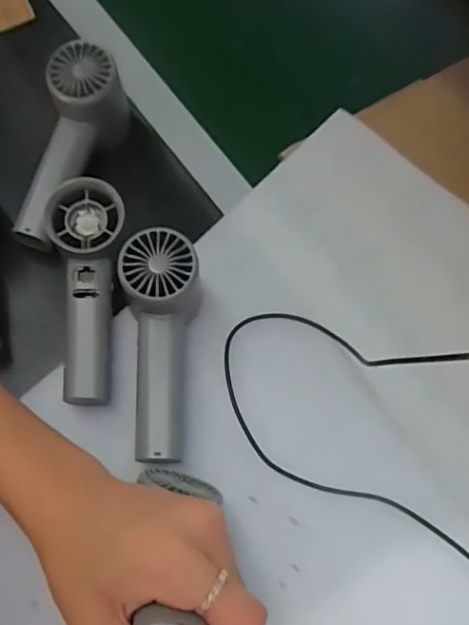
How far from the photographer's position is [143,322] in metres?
0.390

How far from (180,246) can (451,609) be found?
11.72 inches

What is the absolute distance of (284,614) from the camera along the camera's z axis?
32.5 cm

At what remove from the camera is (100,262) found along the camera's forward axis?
1.330 ft

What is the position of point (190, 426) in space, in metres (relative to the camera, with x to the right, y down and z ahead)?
(-0.031, 0.082, 0.370)

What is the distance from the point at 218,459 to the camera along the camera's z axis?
1.198ft

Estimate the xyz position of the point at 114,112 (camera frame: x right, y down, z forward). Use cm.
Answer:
(-10.2, -15.4, 49.7)

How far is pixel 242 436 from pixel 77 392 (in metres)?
0.120

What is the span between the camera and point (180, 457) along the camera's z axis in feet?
1.184

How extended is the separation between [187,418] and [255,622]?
17.8 centimetres

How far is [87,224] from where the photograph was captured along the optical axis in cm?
41.7

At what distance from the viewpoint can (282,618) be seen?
12.76 inches

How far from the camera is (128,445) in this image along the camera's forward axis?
38.2 centimetres

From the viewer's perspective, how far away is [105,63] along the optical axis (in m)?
0.472

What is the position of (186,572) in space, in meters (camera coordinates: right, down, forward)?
(-0.020, 0.107, 0.204)

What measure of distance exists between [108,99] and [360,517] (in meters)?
0.375

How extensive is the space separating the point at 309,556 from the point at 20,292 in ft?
1.007

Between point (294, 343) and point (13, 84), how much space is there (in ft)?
1.293
